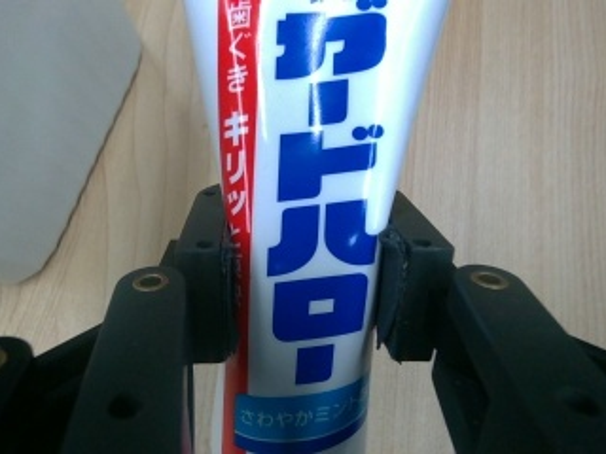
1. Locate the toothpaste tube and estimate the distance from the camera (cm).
(313, 190), 8.1 cm
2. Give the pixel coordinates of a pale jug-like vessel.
I don't see any pale jug-like vessel in this image.
